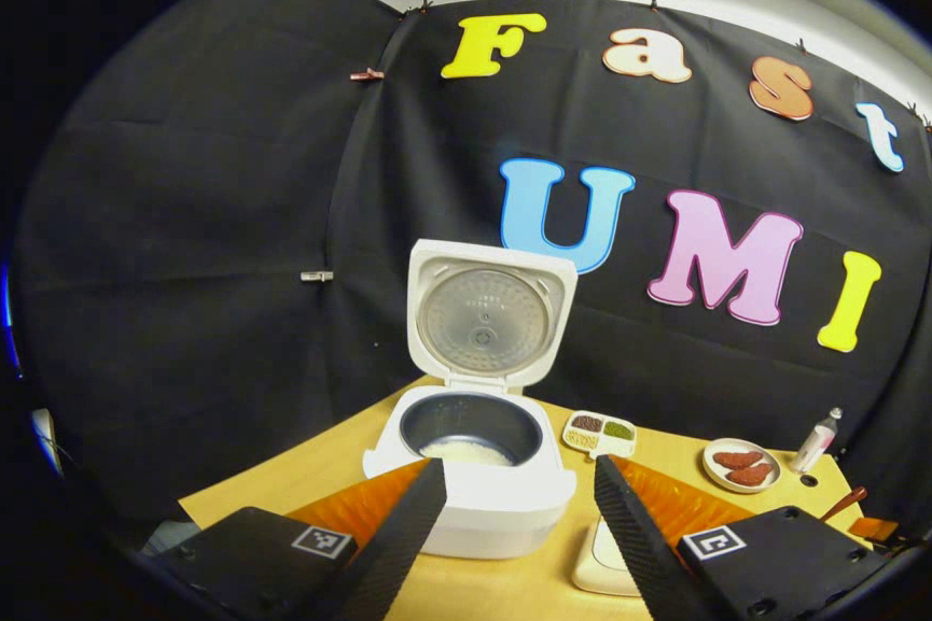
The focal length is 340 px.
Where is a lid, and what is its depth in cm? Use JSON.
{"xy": [492, 292], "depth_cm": 49.8}
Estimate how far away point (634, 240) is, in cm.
76.2
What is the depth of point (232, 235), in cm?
61.1
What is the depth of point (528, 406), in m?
0.513
